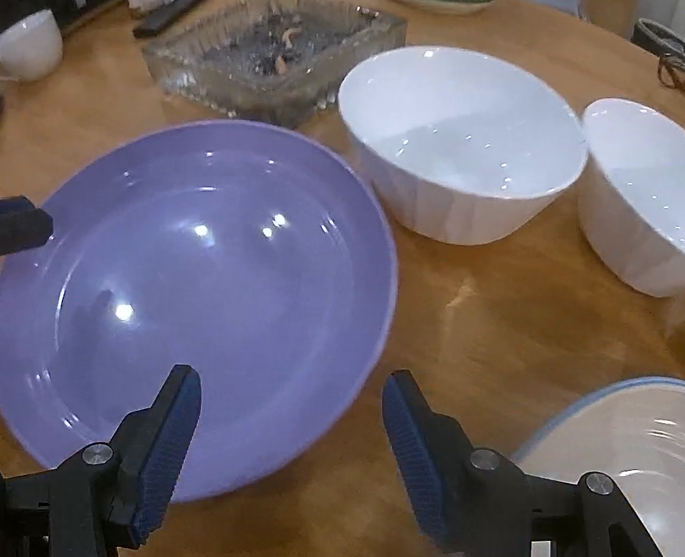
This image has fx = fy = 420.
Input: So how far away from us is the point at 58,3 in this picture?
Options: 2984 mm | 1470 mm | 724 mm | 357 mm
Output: 357 mm
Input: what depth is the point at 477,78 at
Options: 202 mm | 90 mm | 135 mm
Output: 202 mm
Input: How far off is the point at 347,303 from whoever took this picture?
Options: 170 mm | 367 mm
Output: 170 mm
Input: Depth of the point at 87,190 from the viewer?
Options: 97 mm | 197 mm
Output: 197 mm
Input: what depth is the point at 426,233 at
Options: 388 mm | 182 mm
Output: 182 mm
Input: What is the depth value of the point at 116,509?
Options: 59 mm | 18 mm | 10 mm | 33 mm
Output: 59 mm
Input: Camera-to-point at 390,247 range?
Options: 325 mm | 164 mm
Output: 164 mm
